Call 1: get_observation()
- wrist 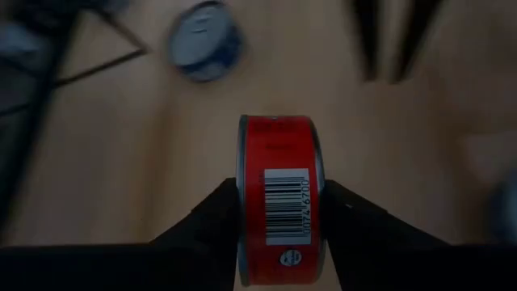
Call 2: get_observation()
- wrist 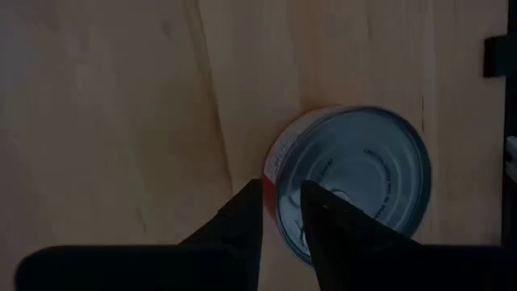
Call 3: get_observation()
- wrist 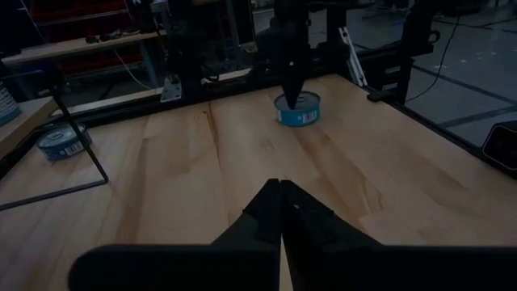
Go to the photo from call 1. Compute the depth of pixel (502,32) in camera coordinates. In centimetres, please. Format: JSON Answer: {"value_cm": 18.5}
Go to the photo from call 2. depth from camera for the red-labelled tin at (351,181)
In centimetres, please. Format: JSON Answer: {"value_cm": 13.0}
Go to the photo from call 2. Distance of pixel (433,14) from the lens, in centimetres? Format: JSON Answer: {"value_cm": 16.1}
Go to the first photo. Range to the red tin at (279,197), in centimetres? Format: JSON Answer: {"value_cm": 9.0}
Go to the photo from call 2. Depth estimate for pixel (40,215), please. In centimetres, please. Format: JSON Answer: {"value_cm": 12.9}
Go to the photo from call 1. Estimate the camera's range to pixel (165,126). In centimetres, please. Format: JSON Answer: {"value_cm": 29.3}
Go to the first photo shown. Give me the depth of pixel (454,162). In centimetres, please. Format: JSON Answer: {"value_cm": 16.9}
